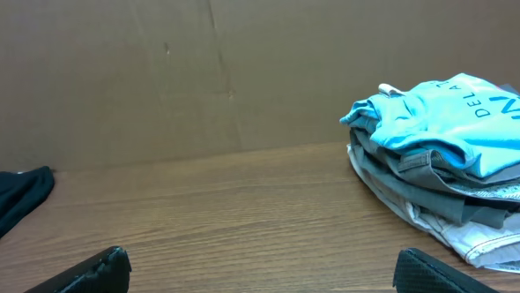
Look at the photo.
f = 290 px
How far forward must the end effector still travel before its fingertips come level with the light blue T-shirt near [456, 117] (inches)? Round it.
11 inches ahead.
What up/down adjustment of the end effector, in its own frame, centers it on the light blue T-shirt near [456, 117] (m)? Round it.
Shift 0.03 metres down.
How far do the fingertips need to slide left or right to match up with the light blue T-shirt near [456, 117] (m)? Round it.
Probably 0.24 metres right.
